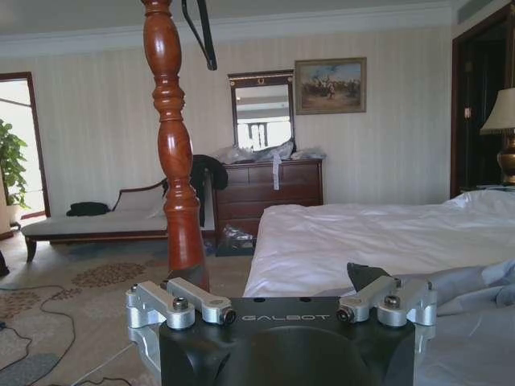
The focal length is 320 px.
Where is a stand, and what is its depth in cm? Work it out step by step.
Position in the image: (179, 177)
Opposite edges: (158, 146), (190, 142)
Apparent size = sqrt((190 - 158)^2 + (146 - 142)^2) = 32 px
True size: about 7.3 cm
Distance = focal length * true size / apparent size = 320 * 7.3 / 32 = 73.0 cm
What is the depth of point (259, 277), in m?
0.837
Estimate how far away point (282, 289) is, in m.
0.732
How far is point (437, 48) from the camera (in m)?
3.576
